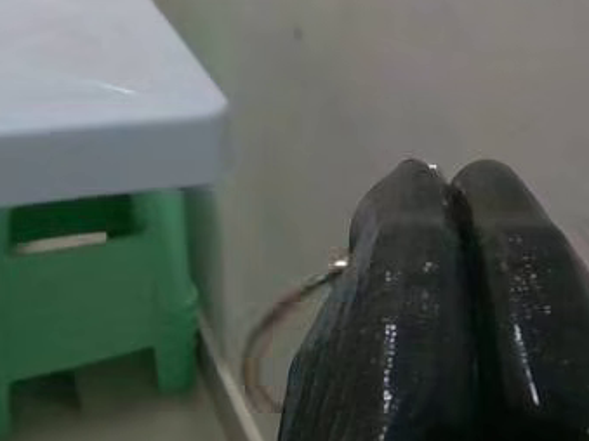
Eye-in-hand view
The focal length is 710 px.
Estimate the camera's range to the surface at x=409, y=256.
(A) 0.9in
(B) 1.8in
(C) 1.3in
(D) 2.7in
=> (D) 2.7in
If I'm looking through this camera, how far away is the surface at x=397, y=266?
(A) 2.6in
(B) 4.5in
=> (A) 2.6in
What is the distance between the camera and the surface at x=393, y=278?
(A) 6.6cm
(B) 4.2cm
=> (A) 6.6cm
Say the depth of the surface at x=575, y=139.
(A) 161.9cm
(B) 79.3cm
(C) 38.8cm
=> (C) 38.8cm
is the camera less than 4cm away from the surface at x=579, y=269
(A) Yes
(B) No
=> (B) No
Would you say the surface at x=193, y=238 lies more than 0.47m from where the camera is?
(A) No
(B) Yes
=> (B) Yes
